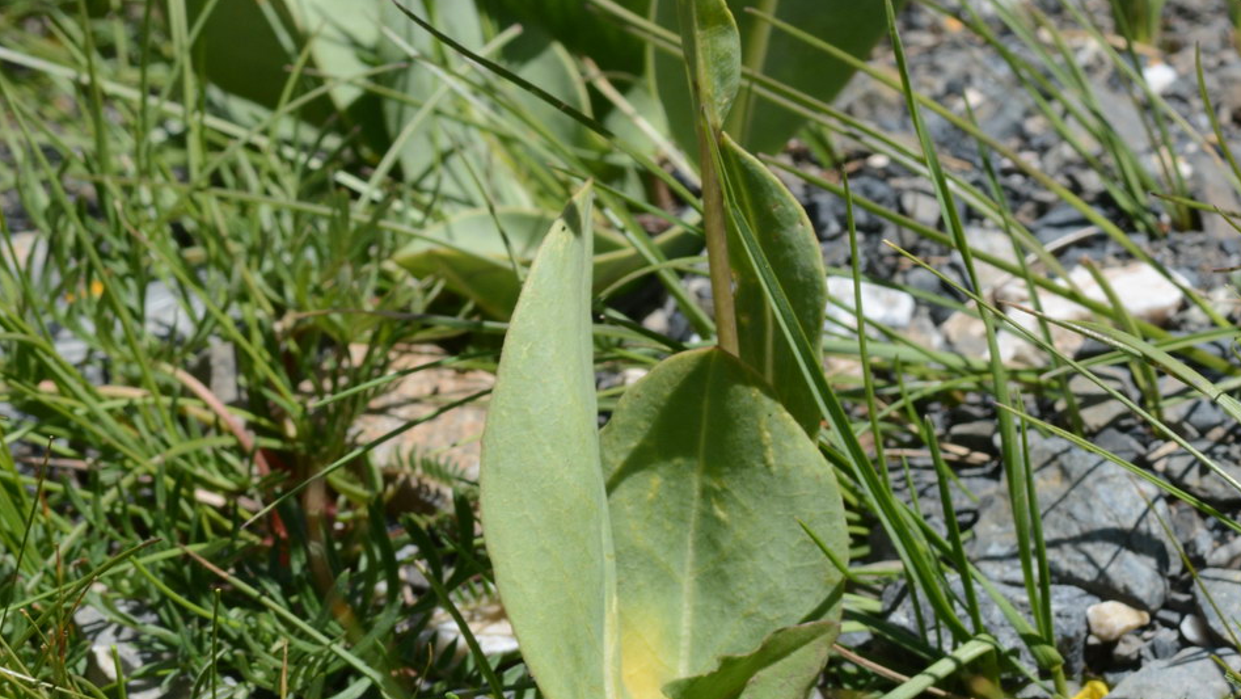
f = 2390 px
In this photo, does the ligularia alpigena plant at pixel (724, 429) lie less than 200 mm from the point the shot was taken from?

No

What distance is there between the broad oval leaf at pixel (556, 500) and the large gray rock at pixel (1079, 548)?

107 mm

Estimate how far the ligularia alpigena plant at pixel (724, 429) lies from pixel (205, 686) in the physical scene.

107 mm

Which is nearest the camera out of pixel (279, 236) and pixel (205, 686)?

Pixel (205, 686)

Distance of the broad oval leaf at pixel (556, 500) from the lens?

384 mm

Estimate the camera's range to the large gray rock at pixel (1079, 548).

436 mm

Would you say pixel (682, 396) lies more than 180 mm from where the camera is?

Yes

